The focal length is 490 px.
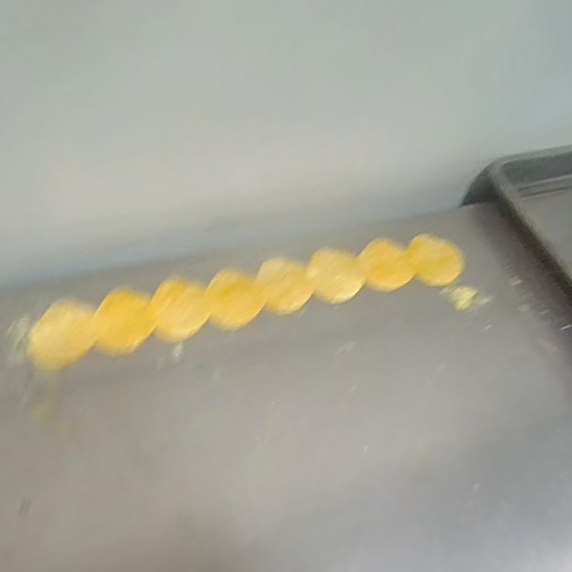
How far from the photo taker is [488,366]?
0.596 meters

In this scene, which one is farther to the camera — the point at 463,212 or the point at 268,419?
the point at 463,212

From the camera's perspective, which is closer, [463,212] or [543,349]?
[543,349]

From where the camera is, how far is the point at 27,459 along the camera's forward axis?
0.508 meters

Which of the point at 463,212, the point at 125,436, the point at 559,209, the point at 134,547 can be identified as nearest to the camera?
the point at 134,547

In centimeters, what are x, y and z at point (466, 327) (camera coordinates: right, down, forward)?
(23.4, 5.3, 62.8)

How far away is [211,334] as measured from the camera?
611 mm

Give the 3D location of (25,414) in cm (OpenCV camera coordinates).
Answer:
(-28.7, 14.2, 53.5)

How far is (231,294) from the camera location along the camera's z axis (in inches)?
25.27

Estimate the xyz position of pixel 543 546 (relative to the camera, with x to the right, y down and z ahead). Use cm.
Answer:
(25.8, 26.2, 48.7)

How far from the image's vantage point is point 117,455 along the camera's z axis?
1.713 ft

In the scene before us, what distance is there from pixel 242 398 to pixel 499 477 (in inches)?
11.56

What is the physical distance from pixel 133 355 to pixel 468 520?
0.415 metres

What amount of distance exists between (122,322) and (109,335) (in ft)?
0.074

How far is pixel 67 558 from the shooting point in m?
0.466

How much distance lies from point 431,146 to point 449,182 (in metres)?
0.070

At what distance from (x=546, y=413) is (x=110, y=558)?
496mm

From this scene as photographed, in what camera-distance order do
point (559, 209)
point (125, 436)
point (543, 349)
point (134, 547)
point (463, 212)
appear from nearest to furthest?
point (134, 547) < point (125, 436) < point (543, 349) < point (463, 212) < point (559, 209)

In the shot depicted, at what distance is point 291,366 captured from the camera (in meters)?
0.592

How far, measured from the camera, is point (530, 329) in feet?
2.078

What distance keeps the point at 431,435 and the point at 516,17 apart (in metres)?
0.906

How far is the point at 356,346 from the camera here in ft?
1.995

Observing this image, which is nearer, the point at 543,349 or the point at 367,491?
the point at 367,491
